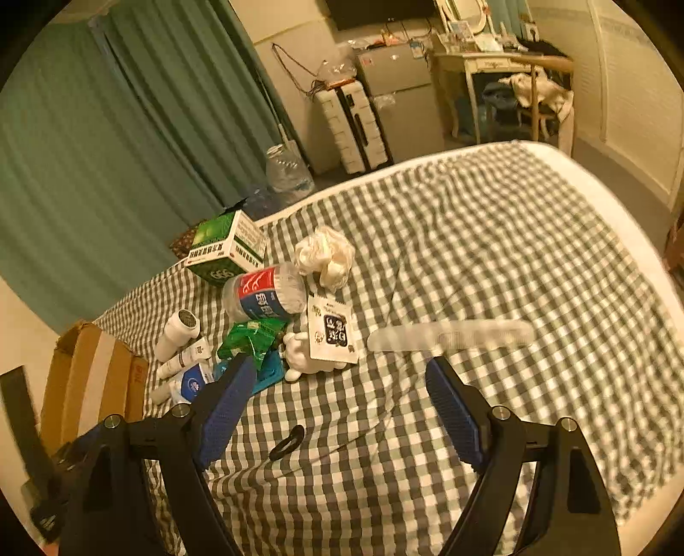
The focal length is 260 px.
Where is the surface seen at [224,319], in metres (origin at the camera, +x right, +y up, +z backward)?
(-0.165, -0.046, -0.344)

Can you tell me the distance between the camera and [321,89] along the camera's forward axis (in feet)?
3.988

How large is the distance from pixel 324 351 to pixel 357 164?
4.944 feet

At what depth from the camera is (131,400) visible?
11.18 inches

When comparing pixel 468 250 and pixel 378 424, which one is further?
pixel 468 250

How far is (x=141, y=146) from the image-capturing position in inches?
46.87

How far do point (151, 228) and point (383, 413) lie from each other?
5.278 feet

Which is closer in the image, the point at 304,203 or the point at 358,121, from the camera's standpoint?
the point at 304,203

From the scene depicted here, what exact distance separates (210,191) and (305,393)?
2078 millimetres

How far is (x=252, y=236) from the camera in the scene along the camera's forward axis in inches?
14.07

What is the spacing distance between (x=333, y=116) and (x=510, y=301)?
1417 mm

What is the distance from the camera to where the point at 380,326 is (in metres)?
0.259

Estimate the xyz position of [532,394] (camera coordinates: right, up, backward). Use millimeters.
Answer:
(159, -91, -164)

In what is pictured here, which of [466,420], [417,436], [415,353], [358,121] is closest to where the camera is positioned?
[466,420]

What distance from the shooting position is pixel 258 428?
23.3cm

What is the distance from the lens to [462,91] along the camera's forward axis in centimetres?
122.5

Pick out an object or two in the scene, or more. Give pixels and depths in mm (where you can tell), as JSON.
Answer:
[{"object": "small black ring", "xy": [287, 443]}, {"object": "clear jar", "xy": [265, 295]}, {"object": "pale comb", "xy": [449, 336], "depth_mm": 223}]

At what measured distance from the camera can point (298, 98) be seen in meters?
1.443
